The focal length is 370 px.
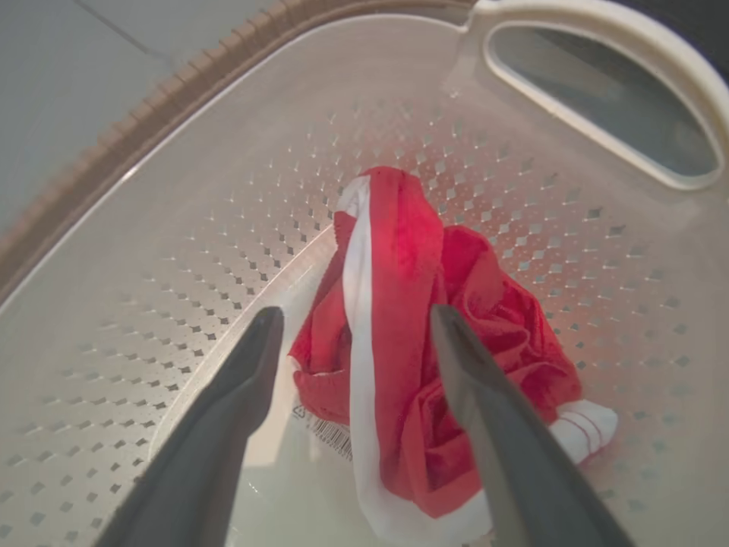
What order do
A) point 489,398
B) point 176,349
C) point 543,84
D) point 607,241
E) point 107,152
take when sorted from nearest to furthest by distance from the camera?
point 489,398 → point 107,152 → point 543,84 → point 607,241 → point 176,349

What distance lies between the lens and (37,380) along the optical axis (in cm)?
12.9

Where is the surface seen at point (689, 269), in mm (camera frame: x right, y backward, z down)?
(124, -139, -2)

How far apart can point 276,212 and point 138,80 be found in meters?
0.230

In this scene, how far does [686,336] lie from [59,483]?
26.9cm

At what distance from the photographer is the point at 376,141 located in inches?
7.35

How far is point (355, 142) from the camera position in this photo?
0.185 m

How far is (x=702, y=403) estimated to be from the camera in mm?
134

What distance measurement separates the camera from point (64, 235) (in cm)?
11.0

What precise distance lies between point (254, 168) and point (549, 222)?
0.136m

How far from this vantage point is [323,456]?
0.239 metres

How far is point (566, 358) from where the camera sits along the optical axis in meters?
0.196

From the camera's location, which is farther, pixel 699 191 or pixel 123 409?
pixel 123 409

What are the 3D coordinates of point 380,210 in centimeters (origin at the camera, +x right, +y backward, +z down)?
(0.7, -16.7, -2.8)

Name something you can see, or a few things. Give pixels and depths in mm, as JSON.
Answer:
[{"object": "basket", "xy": [130, 251], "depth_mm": 135}, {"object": "label", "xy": [323, 435], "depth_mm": 240}, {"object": "clothing", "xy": [402, 251], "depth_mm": 165}]

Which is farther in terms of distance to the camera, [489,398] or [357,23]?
[357,23]

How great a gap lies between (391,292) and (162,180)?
0.097m

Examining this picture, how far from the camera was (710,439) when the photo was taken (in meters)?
0.126
